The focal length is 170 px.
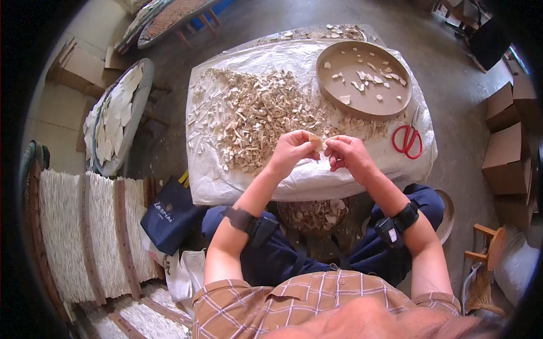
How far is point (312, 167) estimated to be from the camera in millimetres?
454

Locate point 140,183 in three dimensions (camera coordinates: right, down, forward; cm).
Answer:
(-96.2, 2.3, 87.4)

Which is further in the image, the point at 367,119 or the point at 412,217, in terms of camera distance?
the point at 367,119

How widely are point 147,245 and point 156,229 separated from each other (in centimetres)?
36.3

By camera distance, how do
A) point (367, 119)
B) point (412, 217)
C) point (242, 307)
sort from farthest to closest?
point (367, 119) > point (412, 217) > point (242, 307)

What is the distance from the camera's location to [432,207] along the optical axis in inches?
10.76

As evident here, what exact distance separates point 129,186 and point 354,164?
1.226 metres

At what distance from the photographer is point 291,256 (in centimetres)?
42.4

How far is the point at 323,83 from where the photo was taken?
0.447 meters

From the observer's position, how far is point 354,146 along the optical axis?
302 millimetres

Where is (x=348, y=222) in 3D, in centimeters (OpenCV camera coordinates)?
(28.5, 18.8, 71.5)

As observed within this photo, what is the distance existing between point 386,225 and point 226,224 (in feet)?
0.995

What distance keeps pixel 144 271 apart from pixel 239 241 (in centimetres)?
109.6

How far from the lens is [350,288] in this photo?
24.4cm

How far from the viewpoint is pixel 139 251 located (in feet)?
2.543

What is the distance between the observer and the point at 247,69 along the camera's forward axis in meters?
0.524

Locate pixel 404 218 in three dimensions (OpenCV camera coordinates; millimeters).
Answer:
(225, 72, 261)

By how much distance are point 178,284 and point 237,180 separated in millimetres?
709

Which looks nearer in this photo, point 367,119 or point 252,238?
point 252,238

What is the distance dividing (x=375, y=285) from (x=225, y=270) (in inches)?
10.50

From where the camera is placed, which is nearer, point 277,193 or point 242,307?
point 242,307

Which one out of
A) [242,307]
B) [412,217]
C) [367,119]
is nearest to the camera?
[242,307]

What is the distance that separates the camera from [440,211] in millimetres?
271
